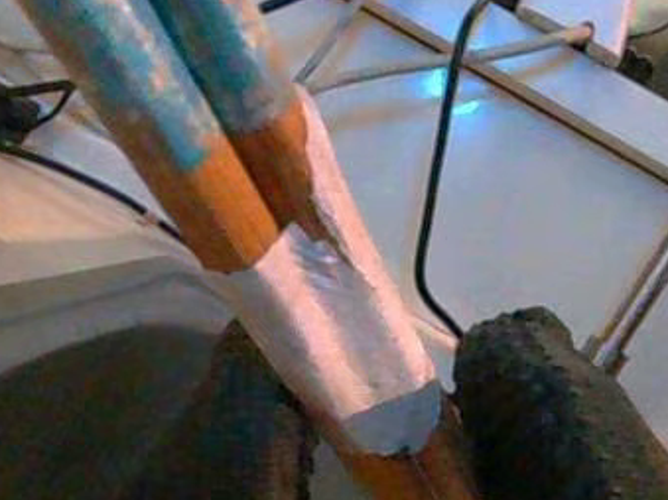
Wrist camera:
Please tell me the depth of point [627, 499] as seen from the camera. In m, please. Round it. Around 0.06 meters
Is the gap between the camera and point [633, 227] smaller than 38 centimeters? Nope
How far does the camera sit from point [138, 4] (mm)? Around 57 millimeters
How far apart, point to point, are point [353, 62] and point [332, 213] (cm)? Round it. Around 48 centimeters
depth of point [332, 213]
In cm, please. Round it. Around 7 centimeters
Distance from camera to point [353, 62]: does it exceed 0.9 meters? Nope
